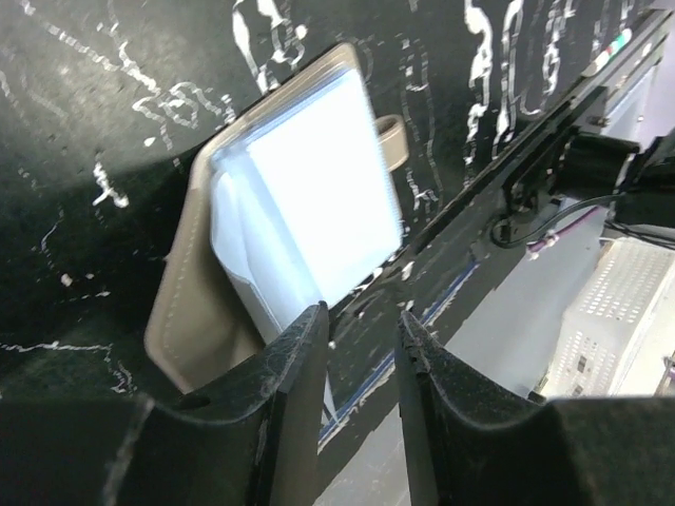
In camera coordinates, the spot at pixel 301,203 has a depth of 19 cm.
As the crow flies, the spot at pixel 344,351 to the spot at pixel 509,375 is 40 cm.
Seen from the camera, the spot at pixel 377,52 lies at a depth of 21 cm.
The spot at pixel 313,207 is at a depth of 19 cm.
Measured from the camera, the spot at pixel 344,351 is 28 cm away.
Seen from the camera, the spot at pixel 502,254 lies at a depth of 41 cm.
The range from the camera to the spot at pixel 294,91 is 18 cm.
